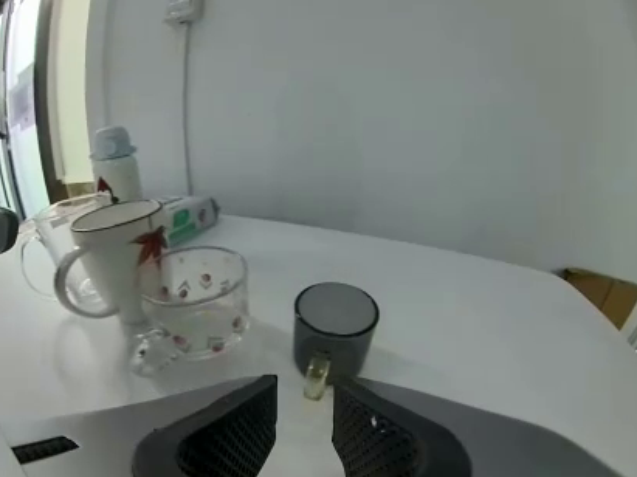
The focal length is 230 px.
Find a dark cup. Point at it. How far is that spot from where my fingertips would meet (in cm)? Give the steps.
Where the fingertips would meet: at (282, 373), depth ≈ 10.7 cm
Dark cup: at (335, 324), depth ≈ 13.1 cm
Ahead = object depth - fingertip depth = 13.1 - 10.7 = 2.4 cm
Right of the fingertips ≈ 2.9 cm
Down from the fingertips ≈ -1.8 cm
Total distance = sqrt(ahead^2 + right^2 + down^2) = sqrt(2.4^2 + 2.9^2 + (-1.8)^2) = 4.2 cm
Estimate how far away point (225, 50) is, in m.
0.399
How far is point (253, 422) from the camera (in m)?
0.083
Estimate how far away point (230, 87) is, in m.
0.439
